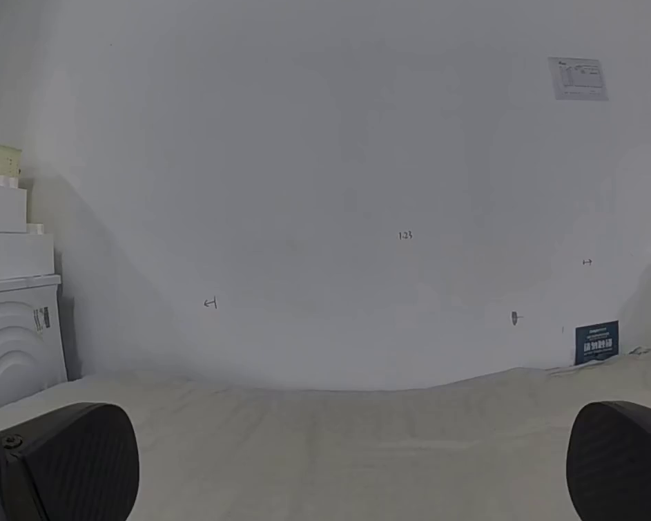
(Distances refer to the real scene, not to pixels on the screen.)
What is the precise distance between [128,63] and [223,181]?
678mm

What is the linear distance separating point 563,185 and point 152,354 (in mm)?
1526

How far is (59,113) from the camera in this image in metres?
1.356

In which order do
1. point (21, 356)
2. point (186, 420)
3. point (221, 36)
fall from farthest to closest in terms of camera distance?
1. point (221, 36)
2. point (21, 356)
3. point (186, 420)

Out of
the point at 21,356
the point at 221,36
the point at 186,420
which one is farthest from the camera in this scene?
the point at 221,36

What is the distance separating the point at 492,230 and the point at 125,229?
1.262m

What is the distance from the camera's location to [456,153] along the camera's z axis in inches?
45.06

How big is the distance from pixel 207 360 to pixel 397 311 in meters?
0.658

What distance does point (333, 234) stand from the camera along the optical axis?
121.0 centimetres

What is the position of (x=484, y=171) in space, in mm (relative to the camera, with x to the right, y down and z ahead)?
(500, -274, 1135)

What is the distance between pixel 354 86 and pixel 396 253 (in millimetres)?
557

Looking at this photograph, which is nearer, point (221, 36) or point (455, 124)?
point (455, 124)

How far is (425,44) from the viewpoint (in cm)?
113.6

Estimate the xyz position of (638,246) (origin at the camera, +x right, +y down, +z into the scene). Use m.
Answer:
(1.074, -0.017, 1.065)

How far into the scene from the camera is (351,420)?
924 mm

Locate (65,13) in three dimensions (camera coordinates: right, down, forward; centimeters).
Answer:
(-127.8, -111.7, 134.4)

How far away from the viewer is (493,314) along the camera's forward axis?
1151mm

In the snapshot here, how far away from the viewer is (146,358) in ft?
4.330

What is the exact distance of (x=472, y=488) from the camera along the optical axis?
57.4cm

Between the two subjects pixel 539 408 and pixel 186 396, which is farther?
pixel 186 396

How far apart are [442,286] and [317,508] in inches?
30.72

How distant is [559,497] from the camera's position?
49.0 centimetres

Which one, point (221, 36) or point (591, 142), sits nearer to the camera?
point (591, 142)
